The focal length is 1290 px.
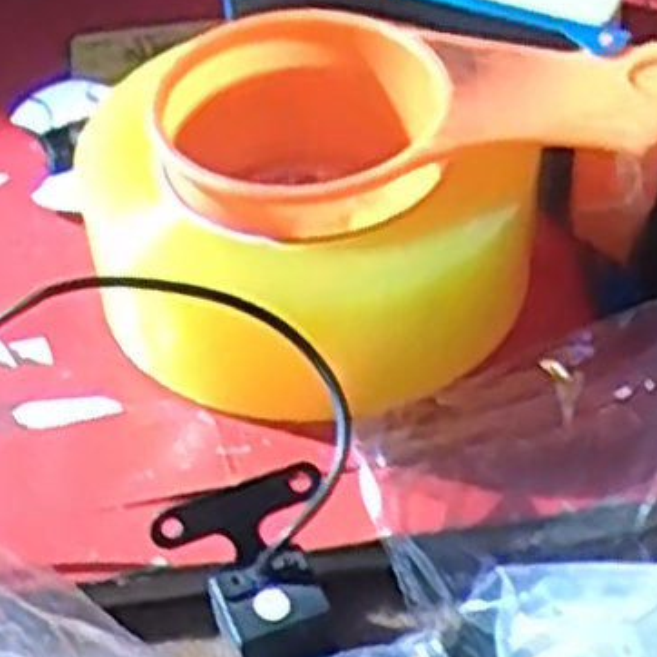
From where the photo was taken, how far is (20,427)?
0.344 metres

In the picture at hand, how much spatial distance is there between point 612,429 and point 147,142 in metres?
0.141

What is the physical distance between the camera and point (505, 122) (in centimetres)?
33.1

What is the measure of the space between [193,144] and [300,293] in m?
0.068

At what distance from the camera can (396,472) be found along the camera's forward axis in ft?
1.064

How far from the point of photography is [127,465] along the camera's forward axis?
33.3 cm

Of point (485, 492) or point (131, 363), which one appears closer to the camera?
point (485, 492)

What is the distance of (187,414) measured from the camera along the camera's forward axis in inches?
13.55

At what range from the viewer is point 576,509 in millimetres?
317

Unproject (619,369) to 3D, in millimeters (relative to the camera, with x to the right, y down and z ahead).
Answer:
(73, 11, 328)

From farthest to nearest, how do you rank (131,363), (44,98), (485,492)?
(44,98) → (131,363) → (485,492)

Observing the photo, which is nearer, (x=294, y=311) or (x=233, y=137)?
(x=294, y=311)

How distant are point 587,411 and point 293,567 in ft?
0.276

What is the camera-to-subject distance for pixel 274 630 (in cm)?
29.0

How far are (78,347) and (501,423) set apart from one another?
4.76 inches

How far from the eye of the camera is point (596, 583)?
281mm

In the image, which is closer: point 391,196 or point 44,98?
point 391,196

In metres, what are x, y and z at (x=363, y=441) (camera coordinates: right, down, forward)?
(0.009, 0.028, 0.321)

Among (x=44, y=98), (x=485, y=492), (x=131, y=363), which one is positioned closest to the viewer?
(x=485, y=492)

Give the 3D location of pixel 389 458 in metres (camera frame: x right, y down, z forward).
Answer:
(0.015, 0.033, 0.324)

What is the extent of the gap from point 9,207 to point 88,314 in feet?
0.199

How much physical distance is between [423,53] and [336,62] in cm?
3.4

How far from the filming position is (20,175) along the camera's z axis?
0.415m
